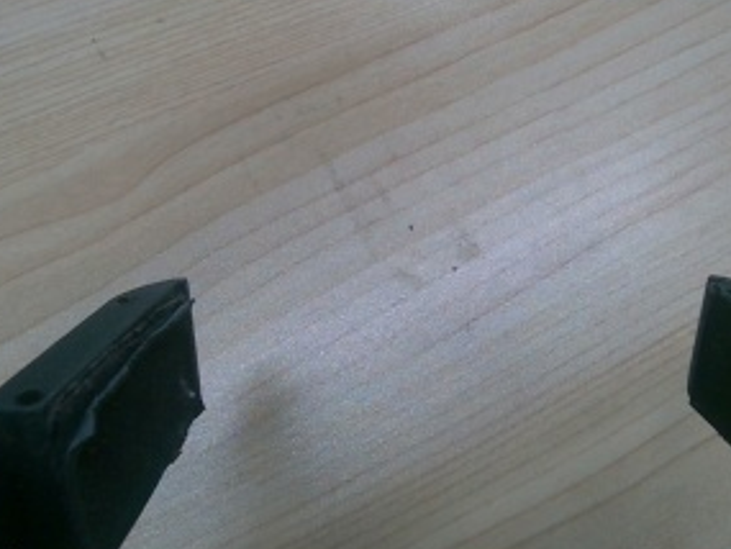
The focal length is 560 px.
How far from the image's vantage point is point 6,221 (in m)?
0.139

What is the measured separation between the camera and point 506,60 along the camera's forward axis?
15.2 centimetres

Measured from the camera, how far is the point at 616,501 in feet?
0.377

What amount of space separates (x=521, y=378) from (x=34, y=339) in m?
0.111

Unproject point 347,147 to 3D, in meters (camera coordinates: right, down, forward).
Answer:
(-0.005, -0.033, 0.144)

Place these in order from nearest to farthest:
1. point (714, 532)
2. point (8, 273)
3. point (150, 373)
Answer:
point (150, 373), point (714, 532), point (8, 273)

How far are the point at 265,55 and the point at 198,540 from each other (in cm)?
12.2

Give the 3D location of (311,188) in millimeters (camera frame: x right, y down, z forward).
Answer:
(-13, -22, 140)

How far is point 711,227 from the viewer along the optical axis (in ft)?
0.442

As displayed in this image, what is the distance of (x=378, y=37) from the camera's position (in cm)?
15.6

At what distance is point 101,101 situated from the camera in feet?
0.493

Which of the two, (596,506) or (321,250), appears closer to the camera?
(596,506)

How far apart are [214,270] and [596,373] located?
9.2cm

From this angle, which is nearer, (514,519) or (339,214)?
(514,519)

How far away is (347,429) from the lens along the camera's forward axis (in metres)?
0.121

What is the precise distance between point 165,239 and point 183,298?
0.056 m

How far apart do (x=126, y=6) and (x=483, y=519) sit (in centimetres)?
16.5

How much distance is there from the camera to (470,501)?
116 millimetres

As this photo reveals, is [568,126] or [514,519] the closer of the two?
[514,519]

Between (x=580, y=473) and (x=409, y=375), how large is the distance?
4.2 centimetres

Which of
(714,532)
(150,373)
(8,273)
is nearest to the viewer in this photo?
(150,373)

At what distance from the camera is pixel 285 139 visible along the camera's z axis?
0.145 meters

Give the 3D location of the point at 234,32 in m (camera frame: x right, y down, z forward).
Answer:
(-0.037, -0.068, 0.157)
